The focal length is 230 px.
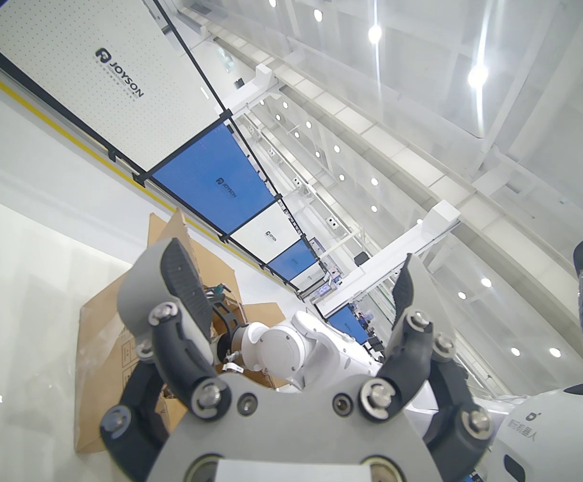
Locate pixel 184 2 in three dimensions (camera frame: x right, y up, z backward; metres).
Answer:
(-4.028, 8.857, -7.898)

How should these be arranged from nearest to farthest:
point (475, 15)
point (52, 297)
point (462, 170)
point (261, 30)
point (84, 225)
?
1. point (52, 297)
2. point (84, 225)
3. point (475, 15)
4. point (462, 170)
5. point (261, 30)

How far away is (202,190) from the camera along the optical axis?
2.869 meters

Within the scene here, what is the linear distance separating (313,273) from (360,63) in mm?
5565

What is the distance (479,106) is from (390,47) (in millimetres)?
2296

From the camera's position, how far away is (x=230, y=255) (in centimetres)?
352.4

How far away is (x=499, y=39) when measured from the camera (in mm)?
2932

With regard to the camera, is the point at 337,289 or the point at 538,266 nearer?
the point at 538,266

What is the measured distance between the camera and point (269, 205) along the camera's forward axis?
3657 mm

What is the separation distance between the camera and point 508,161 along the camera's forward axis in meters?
4.024

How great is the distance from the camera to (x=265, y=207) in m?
3.650

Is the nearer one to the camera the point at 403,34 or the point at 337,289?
the point at 403,34

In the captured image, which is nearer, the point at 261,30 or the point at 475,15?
the point at 475,15

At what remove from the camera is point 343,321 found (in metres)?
6.384

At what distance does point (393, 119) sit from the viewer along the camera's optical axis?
581.3cm

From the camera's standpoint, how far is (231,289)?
0.619m

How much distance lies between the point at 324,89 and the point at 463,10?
15.065ft

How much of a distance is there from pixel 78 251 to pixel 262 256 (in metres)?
4.143

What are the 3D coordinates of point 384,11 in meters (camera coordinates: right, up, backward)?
(1.831, 4.547, -4.164)

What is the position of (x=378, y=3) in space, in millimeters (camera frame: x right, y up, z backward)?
(1710, 4723, -4148)

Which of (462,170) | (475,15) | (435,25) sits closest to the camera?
(475,15)

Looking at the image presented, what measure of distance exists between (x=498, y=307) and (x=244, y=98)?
995.7 centimetres

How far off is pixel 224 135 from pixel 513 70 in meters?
4.436
